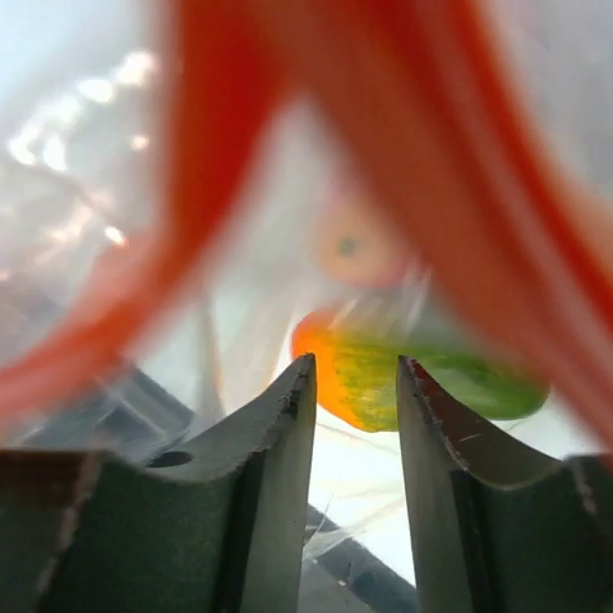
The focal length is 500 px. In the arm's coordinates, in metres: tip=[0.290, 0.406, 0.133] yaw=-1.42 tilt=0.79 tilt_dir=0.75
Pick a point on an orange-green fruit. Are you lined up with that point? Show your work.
Orange-green fruit: pixel (355, 363)
Spot straight below the gripper: (466, 289)
Offset right in the picture: about -0.039 m
Offset up in the picture: about -0.031 m
Picture right, in the arm's axes = (cos(yaw), sin(yaw)) = (cos(-1.42), sin(-1.42)) = (0.150, -0.989)
Picture up, in the arm's axes = (-sin(yaw), cos(yaw)) = (0.989, 0.150)
Move = offset right * picture right + offset up * picture up = -0.039 * (0.150, -0.989) + (-0.031) * (0.989, 0.150) = (-0.037, 0.034) m
Target = tip + move = (0.290, 0.406) + (-0.037, 0.034) = (0.253, 0.440) m
Length of the move = sqrt((-0.037)^2 + 0.034^2) = 0.050 m
Lined up (within 0.02 m)? 0.050 >= 0.02, so no
